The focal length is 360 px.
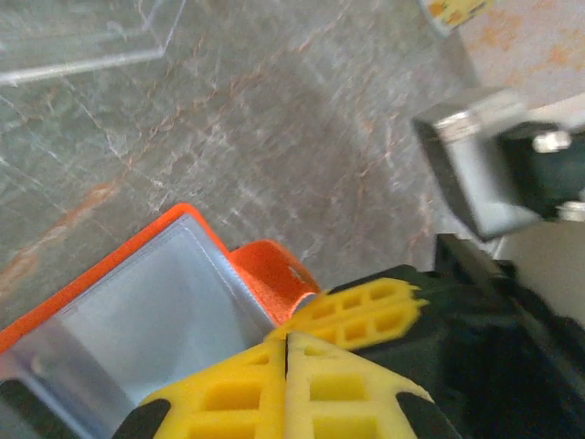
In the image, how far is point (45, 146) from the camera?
119mm

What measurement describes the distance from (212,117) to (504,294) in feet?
0.459

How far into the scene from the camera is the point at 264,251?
0.161 m

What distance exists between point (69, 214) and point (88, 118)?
38mm

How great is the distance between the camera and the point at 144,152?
143 mm

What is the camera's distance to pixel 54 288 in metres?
0.111

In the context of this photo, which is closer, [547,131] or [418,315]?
[547,131]

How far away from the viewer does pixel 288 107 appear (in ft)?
0.683

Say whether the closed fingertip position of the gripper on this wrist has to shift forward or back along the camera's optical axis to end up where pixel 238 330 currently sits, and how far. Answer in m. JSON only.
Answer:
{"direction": "forward", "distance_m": 0.053}

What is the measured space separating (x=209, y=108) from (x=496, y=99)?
0.399 feet

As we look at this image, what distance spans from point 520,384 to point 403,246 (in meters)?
0.149

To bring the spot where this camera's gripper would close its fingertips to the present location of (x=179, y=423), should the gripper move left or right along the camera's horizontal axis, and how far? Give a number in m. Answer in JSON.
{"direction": "left", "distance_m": 0.018}

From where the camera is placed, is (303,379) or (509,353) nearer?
(303,379)

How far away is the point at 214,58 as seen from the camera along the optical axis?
0.180 m

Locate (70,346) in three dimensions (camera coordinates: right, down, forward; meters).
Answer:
(-0.067, 0.039, 0.110)

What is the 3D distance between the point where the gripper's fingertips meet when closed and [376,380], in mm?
30

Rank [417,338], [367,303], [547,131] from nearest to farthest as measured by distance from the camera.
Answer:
1. [547,131]
2. [417,338]
3. [367,303]

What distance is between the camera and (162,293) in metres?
0.133

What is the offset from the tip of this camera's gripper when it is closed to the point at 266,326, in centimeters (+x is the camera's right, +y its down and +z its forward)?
(-1.1, 1.1, 6.2)

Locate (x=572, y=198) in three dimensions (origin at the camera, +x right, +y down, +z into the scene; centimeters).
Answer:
(7.1, -0.5, 8.8)

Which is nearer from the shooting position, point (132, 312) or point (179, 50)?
point (132, 312)

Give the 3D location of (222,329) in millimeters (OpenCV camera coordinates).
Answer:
(-26, 43, 143)

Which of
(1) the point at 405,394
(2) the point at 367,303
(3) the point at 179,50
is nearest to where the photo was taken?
(1) the point at 405,394

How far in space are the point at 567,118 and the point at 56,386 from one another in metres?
0.156

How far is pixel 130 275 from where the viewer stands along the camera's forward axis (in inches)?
4.99

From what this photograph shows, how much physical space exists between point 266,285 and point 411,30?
341mm

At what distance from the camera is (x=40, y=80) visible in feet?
0.406
